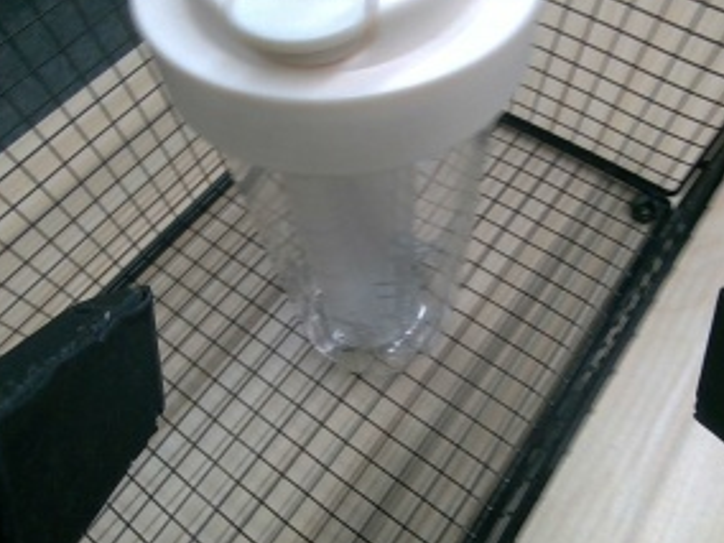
1. Which is nearest the camera out of the spot at column 182, row 11 and the spot at column 704, row 513?
The spot at column 182, row 11.
2. Give the pixel coordinates of the wide white lid.
column 337, row 65
3. How do the spot at column 355, row 177 and the spot at column 95, row 195 compare, which is closer to the camera?
The spot at column 355, row 177.
